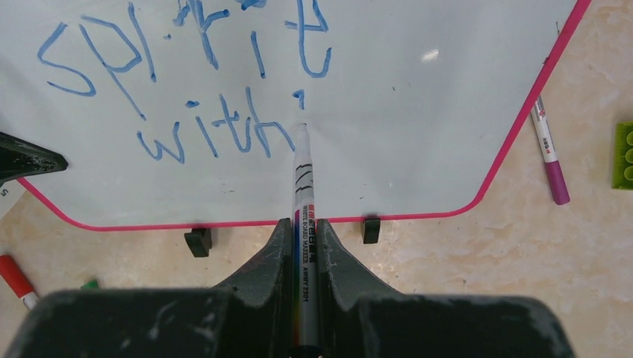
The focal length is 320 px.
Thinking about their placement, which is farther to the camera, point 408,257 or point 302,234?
point 408,257

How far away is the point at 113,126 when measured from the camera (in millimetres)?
195

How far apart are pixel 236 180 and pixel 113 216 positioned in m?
0.12

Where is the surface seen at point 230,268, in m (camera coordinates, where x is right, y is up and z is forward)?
(-0.082, -0.083, 0.306)

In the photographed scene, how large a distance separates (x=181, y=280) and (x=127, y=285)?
0.05 metres

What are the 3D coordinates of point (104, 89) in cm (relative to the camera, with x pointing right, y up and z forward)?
(-11.6, 5.0, 17.5)

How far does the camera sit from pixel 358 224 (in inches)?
11.99

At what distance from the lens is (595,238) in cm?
30.8

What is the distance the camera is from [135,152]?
0.695 ft

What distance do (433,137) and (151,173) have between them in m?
0.19

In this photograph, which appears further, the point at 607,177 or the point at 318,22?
the point at 607,177

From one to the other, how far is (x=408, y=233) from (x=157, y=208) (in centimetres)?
22.2

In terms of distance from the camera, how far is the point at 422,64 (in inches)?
6.55

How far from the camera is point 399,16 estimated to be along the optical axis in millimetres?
147

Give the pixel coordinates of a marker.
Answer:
(302, 171)

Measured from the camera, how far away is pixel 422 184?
0.787 feet

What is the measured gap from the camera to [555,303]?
12.23 inches

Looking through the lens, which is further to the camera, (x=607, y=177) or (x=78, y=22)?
(x=607, y=177)
